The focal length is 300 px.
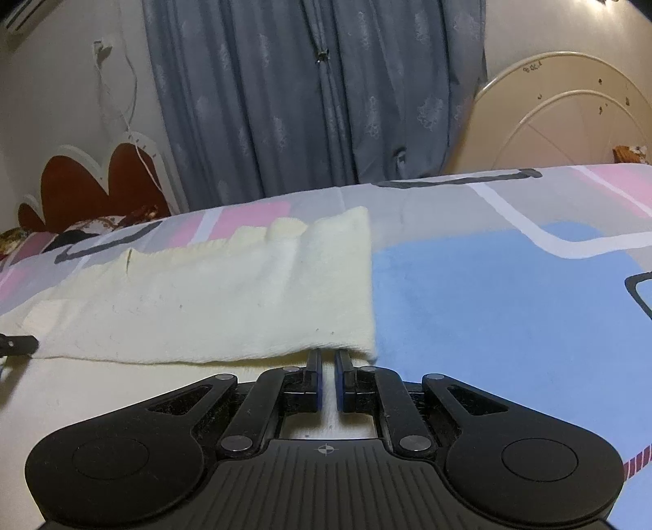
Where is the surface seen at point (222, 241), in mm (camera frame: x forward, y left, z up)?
(301, 111, 48)

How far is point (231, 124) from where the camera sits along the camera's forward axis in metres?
0.983

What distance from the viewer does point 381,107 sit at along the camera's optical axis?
0.953 metres

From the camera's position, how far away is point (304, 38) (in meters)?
0.844

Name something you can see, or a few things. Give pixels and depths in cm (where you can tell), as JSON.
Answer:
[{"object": "bed sheet", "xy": [489, 309], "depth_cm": 16.9}, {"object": "cream rounded footboard", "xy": [571, 109]}, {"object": "grey curtain", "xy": [318, 94], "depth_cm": 98.6}]

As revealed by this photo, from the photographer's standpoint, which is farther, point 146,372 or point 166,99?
point 166,99

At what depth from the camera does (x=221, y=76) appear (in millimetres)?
868

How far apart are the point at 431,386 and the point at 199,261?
24.0 cm

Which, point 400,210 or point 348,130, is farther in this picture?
point 348,130

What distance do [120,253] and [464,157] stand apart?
4.010 feet

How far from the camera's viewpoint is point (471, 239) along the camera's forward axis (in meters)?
0.231

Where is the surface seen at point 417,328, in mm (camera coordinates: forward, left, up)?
(171, -51, -24)

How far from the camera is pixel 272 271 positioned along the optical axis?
220mm

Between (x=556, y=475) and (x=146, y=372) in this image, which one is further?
(x=146, y=372)

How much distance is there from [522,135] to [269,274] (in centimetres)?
135.8

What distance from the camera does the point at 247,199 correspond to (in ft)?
3.793

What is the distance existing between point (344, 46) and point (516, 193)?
3.054 feet

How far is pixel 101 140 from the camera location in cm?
102.3
